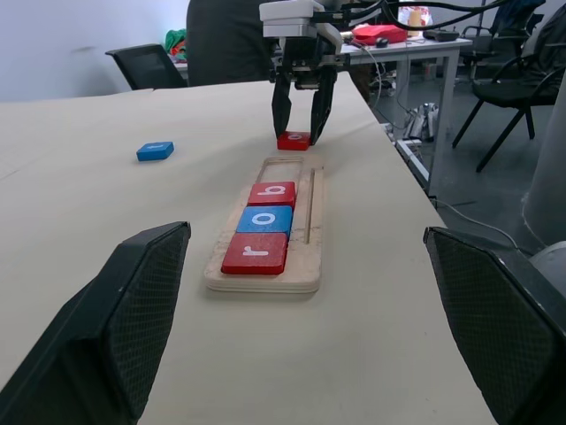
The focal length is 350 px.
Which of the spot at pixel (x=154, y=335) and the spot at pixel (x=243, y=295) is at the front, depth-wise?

spot at pixel (x=154, y=335)

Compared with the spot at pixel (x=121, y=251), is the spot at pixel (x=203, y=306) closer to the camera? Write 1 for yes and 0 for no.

0

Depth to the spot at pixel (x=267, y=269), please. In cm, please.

17.4

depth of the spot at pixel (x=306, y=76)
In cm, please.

34.5

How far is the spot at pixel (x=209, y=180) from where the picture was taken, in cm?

29.4

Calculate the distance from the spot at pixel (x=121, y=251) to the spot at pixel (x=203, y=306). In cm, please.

9.8

